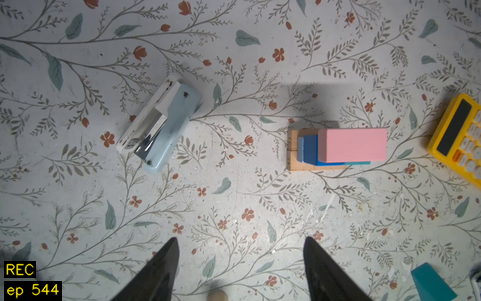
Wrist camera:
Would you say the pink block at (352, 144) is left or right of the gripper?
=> Right
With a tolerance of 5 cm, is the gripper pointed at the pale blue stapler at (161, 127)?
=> No
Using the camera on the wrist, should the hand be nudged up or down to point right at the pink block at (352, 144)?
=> Up
